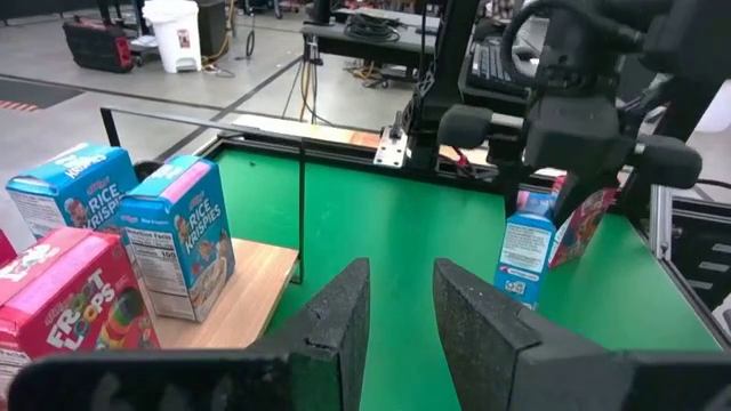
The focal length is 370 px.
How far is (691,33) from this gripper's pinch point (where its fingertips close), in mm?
199

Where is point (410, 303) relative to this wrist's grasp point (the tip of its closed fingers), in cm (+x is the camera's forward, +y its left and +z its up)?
(31.2, -3.7, -8.8)

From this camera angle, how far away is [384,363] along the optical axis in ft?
1.17

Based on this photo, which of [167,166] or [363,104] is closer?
[167,166]

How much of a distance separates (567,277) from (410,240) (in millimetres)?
209

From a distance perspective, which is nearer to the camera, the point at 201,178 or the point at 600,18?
the point at 600,18

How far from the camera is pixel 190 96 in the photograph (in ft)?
10.43

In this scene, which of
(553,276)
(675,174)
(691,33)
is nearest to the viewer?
(691,33)

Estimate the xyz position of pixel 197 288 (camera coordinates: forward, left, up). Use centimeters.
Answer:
(30.3, 14.1, -6.5)

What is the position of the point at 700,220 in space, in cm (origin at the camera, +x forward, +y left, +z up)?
(60.1, -54.5, -1.9)

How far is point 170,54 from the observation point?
3.57 metres

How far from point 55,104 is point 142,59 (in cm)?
115.9

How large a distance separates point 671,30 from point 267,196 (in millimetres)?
497

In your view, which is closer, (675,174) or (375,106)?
(675,174)

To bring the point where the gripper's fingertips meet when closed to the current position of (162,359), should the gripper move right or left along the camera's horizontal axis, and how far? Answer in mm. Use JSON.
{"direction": "left", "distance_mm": 30}

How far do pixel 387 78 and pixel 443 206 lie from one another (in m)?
3.71

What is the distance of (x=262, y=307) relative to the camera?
340 millimetres

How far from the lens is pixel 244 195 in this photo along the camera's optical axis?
563 mm

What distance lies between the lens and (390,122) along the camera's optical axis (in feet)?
10.06

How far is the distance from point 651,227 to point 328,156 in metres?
0.53

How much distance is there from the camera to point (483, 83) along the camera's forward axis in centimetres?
95.1

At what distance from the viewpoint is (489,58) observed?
1.12 m

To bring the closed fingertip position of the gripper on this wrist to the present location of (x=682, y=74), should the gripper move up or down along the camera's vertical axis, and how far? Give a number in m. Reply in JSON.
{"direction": "up", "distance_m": 0.091}

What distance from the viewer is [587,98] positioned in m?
0.25

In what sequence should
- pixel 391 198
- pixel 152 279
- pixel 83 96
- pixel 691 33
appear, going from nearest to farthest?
pixel 691 33, pixel 152 279, pixel 391 198, pixel 83 96

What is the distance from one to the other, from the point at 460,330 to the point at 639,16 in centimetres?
23.3

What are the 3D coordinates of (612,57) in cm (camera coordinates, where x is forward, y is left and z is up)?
(24.9, -16.6, 10.3)
